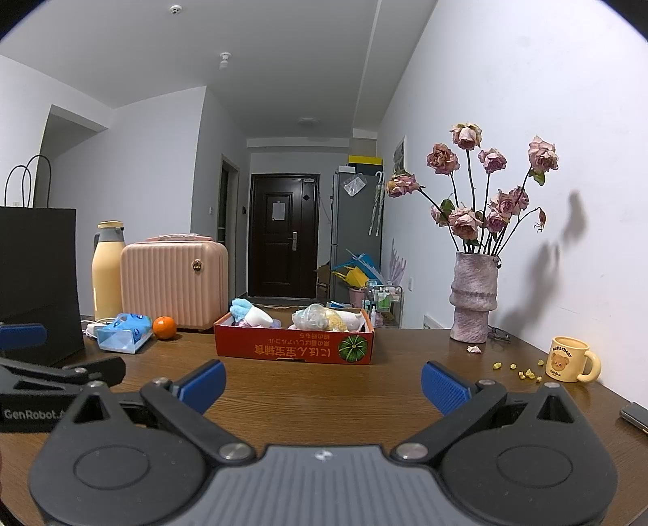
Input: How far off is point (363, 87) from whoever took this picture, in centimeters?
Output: about 250.5 cm
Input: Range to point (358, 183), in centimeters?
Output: about 315.7 cm
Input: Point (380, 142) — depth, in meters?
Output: about 3.356 m
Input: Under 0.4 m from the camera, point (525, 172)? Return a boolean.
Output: false
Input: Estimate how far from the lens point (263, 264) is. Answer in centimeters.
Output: about 504.6 cm
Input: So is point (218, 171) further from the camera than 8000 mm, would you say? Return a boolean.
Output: false
